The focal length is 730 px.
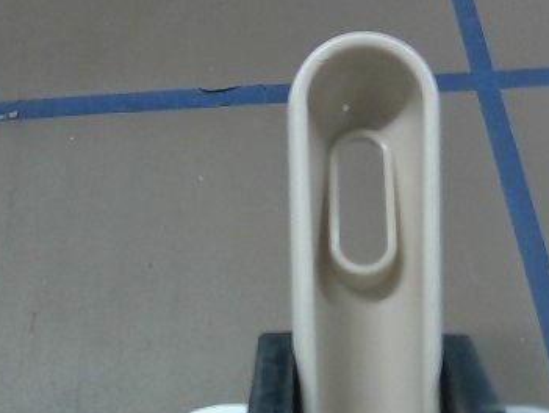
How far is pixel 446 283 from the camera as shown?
0.254 metres

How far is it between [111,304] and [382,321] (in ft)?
0.396

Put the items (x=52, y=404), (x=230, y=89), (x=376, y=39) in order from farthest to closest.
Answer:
(x=230, y=89)
(x=52, y=404)
(x=376, y=39)

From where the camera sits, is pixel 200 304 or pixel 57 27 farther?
pixel 57 27

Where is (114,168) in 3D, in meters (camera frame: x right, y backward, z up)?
(-0.061, -0.284, 0.015)

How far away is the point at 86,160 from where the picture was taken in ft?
0.942

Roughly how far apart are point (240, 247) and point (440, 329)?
0.426 ft

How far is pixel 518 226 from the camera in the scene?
0.265 meters

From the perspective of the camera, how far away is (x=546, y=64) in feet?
0.993

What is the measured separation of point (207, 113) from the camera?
296 millimetres

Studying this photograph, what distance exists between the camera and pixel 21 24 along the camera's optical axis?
325 millimetres

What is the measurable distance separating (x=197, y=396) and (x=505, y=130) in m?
0.156

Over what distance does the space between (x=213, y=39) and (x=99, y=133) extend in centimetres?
6.5

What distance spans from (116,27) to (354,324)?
0.205 meters

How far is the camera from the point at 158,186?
279 mm

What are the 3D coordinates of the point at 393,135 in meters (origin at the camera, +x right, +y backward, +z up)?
(0.028, -0.170, 0.017)

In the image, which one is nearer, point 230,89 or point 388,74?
point 388,74

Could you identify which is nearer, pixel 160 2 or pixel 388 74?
pixel 388 74

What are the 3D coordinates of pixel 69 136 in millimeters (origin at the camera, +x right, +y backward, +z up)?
(-80, -293, 27)

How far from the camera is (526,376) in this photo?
23.6 cm

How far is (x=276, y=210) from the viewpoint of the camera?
0.893 feet

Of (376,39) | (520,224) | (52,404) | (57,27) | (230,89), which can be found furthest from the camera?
(57,27)

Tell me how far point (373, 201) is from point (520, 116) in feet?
0.248
